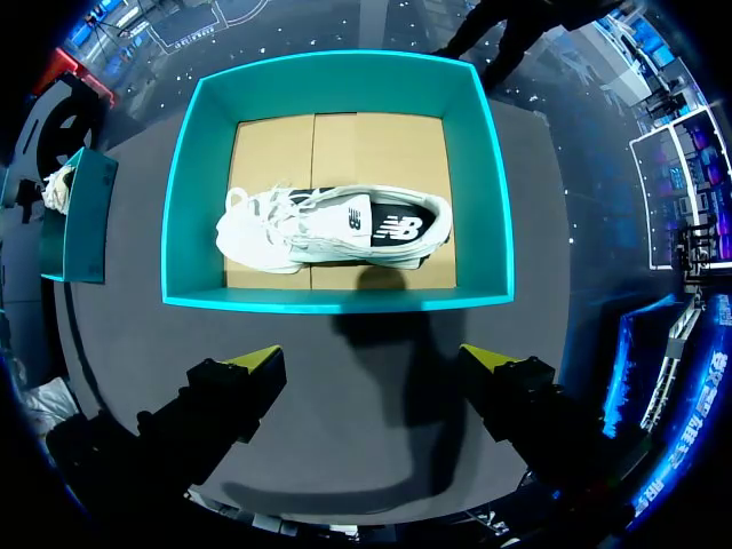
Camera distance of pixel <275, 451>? about 12.8 inches
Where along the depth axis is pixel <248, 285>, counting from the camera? about 12.9 inches
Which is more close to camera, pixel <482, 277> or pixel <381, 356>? pixel <482, 277>
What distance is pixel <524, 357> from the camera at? about 14.0 inches
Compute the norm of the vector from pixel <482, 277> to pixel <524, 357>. about 9.1 inches
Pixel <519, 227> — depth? about 14.2 inches
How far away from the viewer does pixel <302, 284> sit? about 13.1 inches
